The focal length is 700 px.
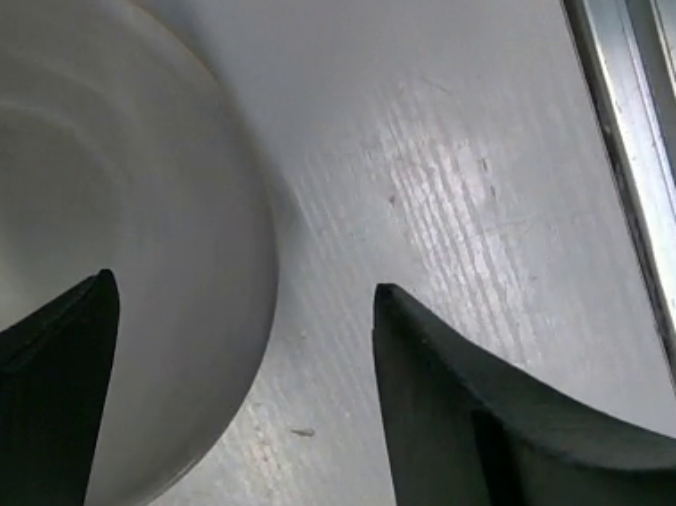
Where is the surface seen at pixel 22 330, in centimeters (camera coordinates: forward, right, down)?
(10.7, -5.0, 1.2)

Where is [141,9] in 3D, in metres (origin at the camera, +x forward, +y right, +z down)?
(0.163, -0.048, -0.059)

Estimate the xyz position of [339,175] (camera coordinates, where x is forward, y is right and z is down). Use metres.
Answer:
(0.188, 0.000, -0.021)

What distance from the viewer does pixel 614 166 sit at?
201 mm

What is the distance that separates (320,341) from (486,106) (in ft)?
0.26

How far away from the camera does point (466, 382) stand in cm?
9.3

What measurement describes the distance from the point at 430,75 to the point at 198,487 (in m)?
0.14

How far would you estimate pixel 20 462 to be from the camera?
0.09 meters

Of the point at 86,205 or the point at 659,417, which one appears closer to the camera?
the point at 86,205

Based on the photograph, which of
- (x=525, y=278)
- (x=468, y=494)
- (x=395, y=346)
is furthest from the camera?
(x=525, y=278)

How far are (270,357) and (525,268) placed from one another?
0.08m

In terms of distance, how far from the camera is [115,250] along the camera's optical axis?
157 mm

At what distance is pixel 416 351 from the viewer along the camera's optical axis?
0.11 m

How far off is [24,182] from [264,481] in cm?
11.4

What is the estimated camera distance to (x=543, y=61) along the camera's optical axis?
0.621ft

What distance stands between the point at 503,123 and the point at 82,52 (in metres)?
0.11

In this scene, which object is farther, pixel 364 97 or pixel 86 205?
pixel 364 97

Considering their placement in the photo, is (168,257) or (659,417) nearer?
(168,257)

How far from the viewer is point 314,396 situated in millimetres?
205

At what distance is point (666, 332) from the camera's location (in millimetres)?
217

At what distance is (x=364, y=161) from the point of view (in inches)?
7.43

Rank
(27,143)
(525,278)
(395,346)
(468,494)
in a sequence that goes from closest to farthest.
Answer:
1. (468,494)
2. (395,346)
3. (27,143)
4. (525,278)

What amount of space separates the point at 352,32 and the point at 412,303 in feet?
0.27
